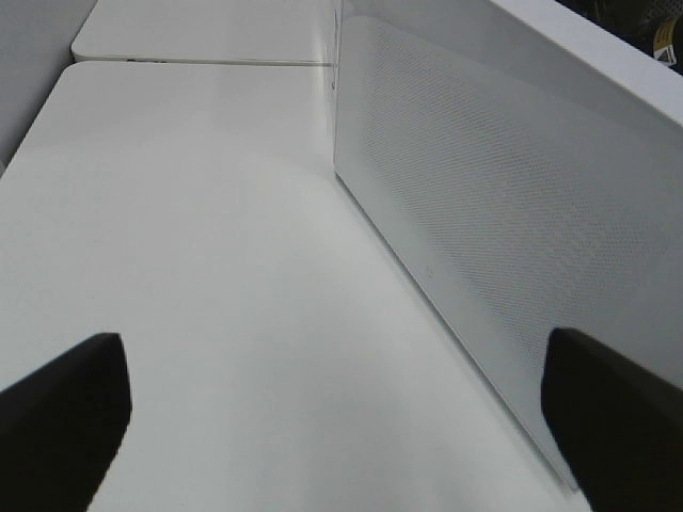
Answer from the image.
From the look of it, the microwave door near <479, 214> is thirty-three centimetres from the camera.
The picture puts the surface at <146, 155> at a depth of fifty-six centimetres.
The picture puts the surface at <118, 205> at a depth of fifty-one centimetres.
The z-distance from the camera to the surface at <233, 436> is thirty-six centimetres.
